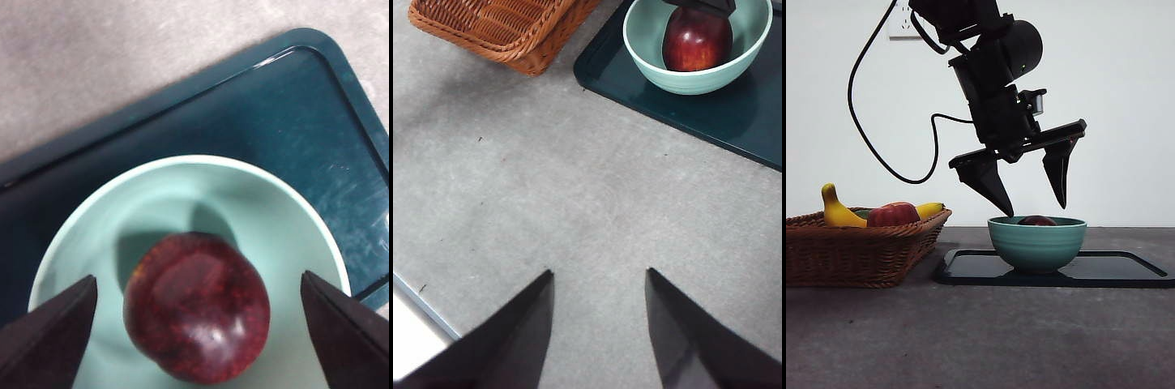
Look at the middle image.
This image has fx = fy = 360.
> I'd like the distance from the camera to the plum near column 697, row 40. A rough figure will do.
30 cm
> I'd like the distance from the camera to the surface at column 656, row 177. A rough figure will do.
32 cm
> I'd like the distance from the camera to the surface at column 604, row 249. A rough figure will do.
30 cm
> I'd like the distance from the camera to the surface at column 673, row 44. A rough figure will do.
31 cm
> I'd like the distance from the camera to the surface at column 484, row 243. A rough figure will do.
34 cm
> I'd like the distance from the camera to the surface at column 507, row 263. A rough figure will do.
32 cm
